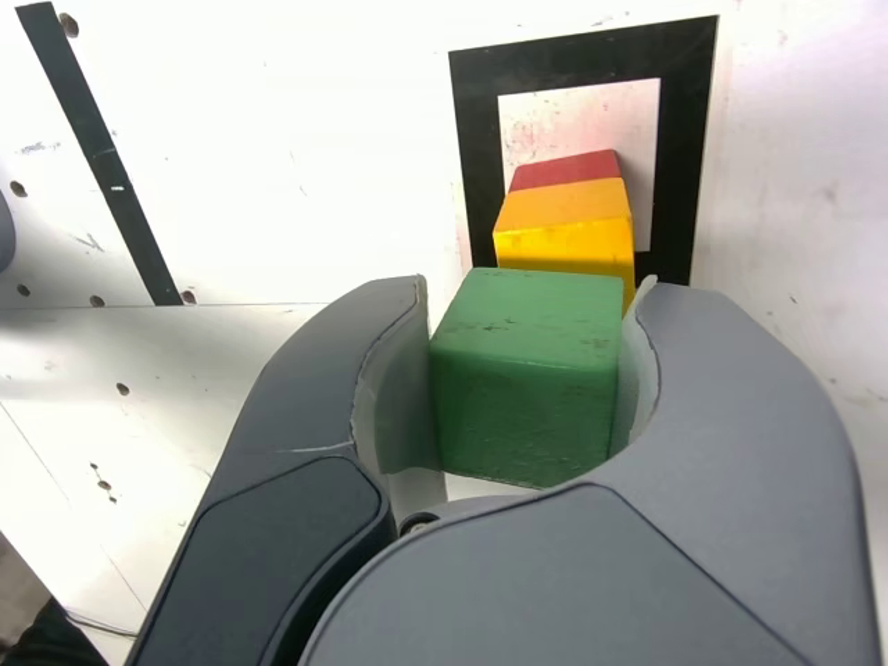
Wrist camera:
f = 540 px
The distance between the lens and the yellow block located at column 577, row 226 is 0.153 m.
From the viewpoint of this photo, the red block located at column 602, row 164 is 0.202 m away.
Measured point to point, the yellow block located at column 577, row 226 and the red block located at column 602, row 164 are 0.063 m apart.
